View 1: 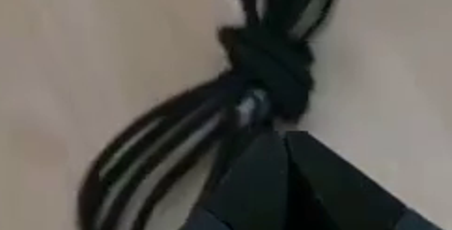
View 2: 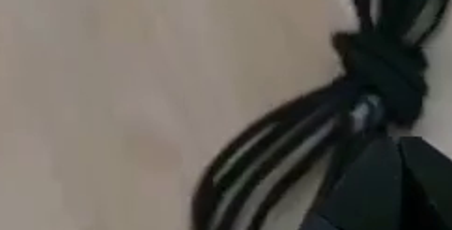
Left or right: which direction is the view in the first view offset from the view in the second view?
Right.
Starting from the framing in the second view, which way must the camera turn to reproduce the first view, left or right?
Right.
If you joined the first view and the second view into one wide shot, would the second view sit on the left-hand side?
Yes.
